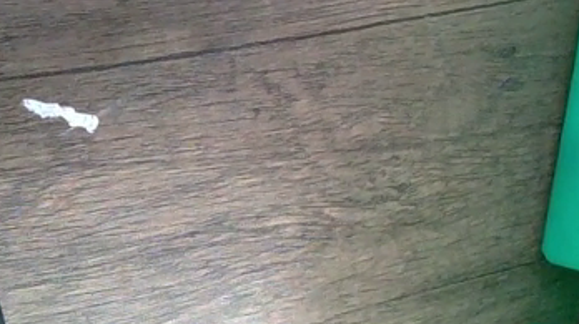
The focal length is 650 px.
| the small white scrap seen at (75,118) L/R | left |
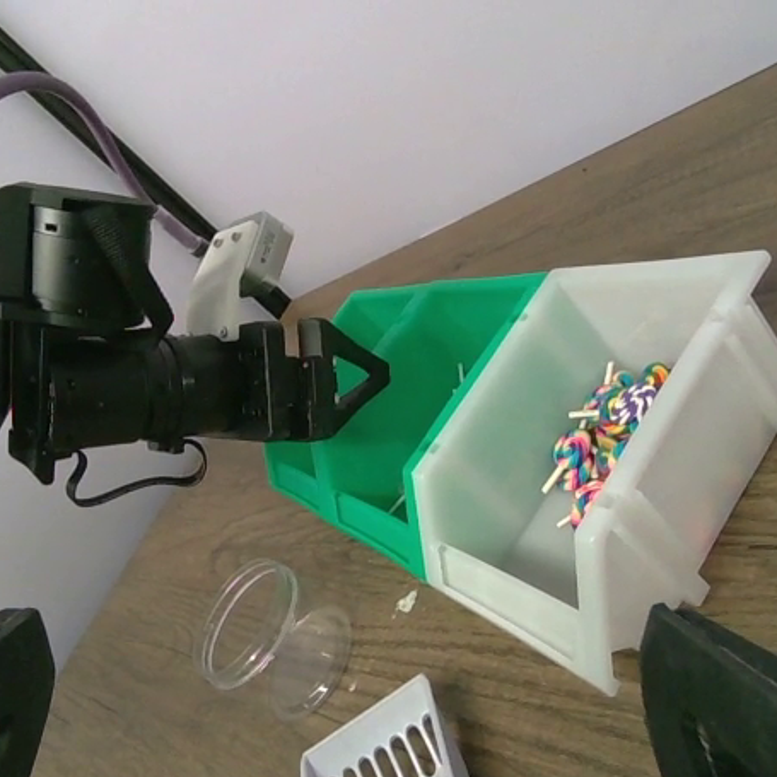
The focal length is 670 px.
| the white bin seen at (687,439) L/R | right |
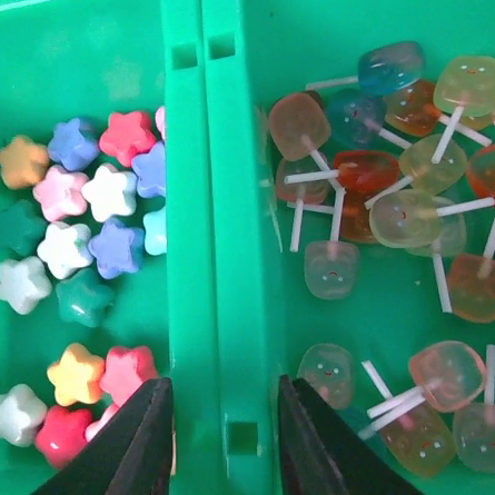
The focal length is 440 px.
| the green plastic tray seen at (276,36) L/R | right |
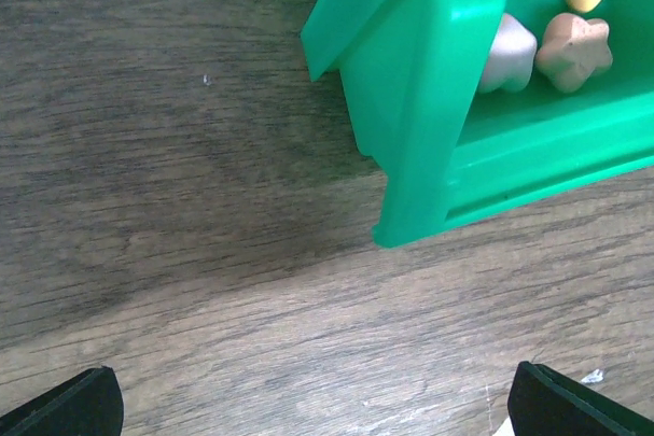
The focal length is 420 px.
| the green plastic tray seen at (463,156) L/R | right |
